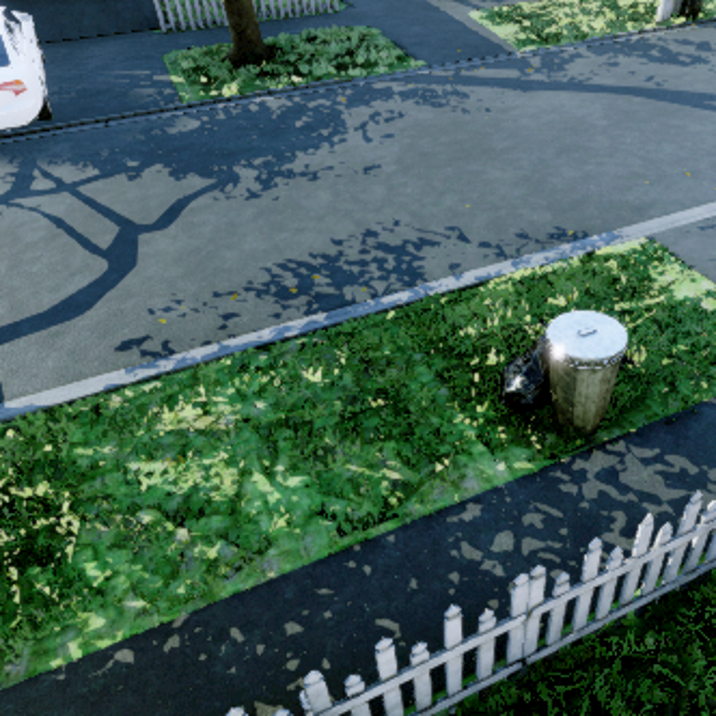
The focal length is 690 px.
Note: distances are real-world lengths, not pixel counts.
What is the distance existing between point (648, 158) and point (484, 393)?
589 cm

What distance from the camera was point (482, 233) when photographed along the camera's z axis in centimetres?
875

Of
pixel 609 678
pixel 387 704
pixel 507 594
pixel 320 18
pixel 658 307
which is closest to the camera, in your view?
pixel 387 704

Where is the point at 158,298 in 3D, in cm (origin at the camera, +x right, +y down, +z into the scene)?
(-218, -69, 830)

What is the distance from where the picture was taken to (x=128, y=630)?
5099 mm

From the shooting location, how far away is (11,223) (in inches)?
391

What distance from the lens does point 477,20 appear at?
15.5m

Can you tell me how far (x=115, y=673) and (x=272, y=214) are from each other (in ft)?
20.2

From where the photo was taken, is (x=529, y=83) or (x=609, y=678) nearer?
(x=609, y=678)

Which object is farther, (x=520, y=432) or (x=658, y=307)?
(x=658, y=307)

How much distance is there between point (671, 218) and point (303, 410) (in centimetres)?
567

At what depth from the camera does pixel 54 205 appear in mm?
10211

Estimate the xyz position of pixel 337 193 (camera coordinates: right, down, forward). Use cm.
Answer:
(-22, -234, 987)

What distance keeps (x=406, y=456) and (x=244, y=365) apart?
2.07 m

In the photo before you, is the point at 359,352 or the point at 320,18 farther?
the point at 320,18

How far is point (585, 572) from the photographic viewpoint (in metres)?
3.86

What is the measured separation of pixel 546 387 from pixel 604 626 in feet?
7.16

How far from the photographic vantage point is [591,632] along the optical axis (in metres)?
4.49

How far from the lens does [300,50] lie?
46.7 ft

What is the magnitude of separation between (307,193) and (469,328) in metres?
3.89

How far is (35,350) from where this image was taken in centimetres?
780

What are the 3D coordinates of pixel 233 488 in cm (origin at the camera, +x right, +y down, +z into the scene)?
(-97, 107, 597)

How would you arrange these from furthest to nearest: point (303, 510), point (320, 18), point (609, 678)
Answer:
1. point (320, 18)
2. point (303, 510)
3. point (609, 678)
